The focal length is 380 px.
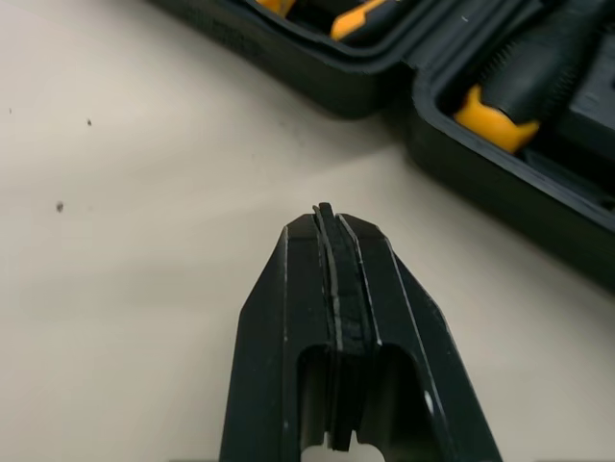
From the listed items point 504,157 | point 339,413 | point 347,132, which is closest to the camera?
point 339,413

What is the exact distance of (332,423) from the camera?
6.3 cm

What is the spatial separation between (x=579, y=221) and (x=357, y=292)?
69 millimetres

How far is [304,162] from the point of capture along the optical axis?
0.421 ft

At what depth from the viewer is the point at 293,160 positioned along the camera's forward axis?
0.129m

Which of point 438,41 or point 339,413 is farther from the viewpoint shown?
point 438,41

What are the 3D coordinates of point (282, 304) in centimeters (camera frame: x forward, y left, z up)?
(6.0, 0.4, -1.2)

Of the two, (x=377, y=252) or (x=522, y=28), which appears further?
(x=522, y=28)

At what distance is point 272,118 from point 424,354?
0.105m

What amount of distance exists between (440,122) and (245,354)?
83 mm

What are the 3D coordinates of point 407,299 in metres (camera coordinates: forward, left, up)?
(0.062, -0.016, -0.012)

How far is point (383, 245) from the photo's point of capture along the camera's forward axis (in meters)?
0.071

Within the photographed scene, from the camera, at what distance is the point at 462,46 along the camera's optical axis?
11.5 centimetres

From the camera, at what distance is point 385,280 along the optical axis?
0.064m

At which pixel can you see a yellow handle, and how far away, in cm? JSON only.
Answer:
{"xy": [490, 116], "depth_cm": 11.0}

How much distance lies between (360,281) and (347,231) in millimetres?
14

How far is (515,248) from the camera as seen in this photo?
11.4 cm

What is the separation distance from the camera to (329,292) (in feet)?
0.207
